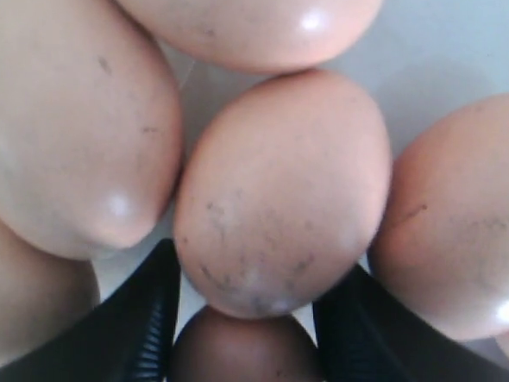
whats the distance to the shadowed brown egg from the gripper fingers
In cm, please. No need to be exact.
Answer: Approx. 3 cm.
